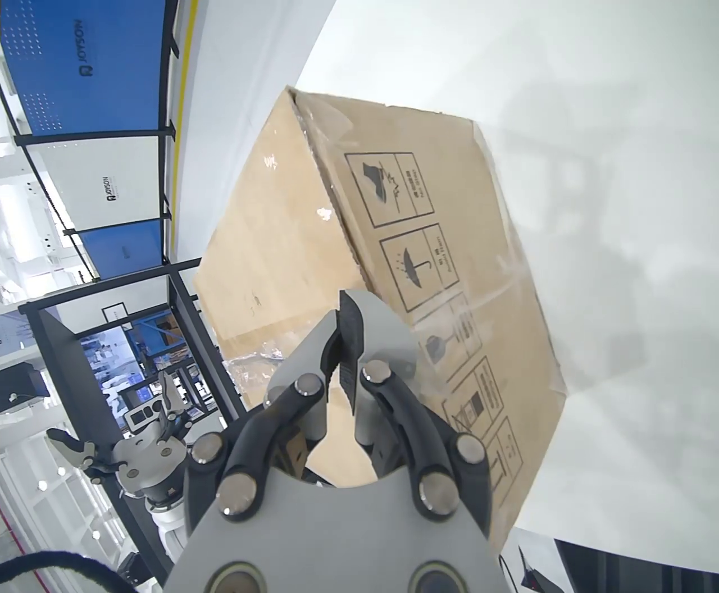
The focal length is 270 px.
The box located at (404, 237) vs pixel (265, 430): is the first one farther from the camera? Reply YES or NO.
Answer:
YES
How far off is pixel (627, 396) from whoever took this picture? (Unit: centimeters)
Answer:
19.0 cm
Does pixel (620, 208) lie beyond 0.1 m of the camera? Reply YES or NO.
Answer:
YES
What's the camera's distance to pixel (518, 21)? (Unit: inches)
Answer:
6.2 in
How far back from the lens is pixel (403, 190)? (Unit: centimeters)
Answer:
13.8 cm
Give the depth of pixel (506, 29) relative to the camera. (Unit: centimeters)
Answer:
16.3 cm
